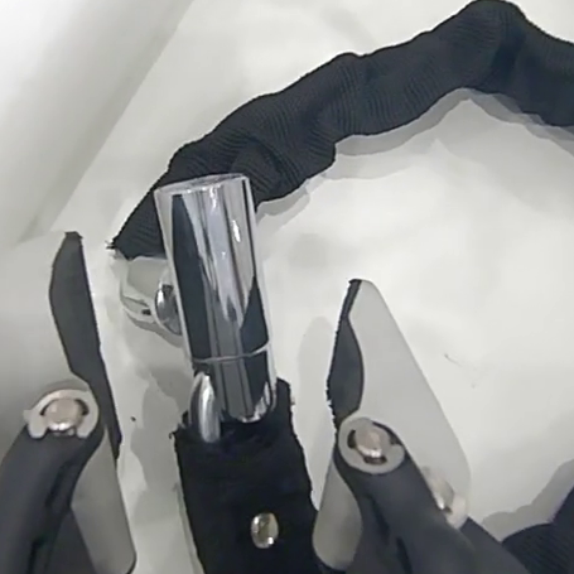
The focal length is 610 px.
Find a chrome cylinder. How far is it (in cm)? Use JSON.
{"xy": [207, 217], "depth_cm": 11.8}
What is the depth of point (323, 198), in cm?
17.3
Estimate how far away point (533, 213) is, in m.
0.183
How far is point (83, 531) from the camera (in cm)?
8.3
